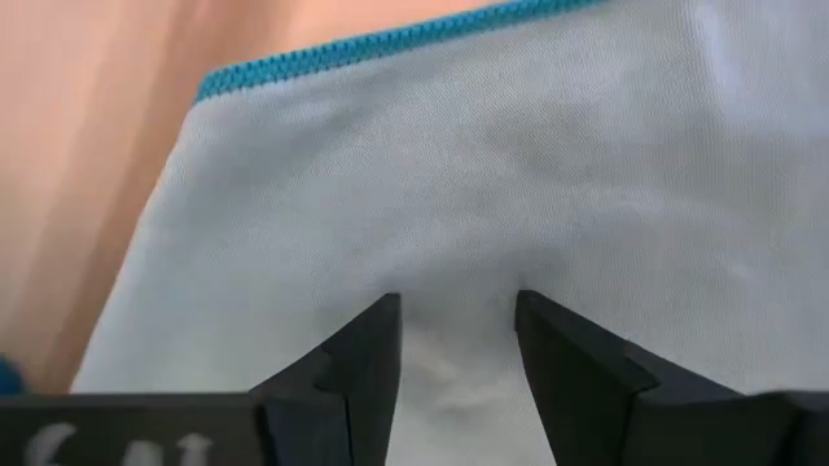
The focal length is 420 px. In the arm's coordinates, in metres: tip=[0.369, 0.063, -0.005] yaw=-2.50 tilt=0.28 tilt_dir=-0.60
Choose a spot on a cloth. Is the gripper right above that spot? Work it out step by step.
Cloth: at (492, 168)
Spot straight below the gripper: (457, 310)
Error right in the image: about 0.008 m
Error up in the image: about 0.036 m
Image right, in the arm's axes = (cos(yaw), sin(yaw)) = (cos(-2.50), sin(-2.50)) = (-0.801, -0.598)
Image up, in the arm's axes = (-sin(yaw), cos(yaw)) = (0.598, -0.801)
Move = error right * image right + error up * image up = 0.008 * (-0.801, -0.598) + 0.036 * (0.598, -0.801) = (0.015, -0.034) m
New position = tip + move = (0.369, 0.063) + (0.015, -0.034) = (0.384, 0.029) m
Length of the move = sqrt(0.015^2 + (-0.034)^2) = 0.037 m
Lined up (within 0.02 m)? 0.037 >= 0.02, so no
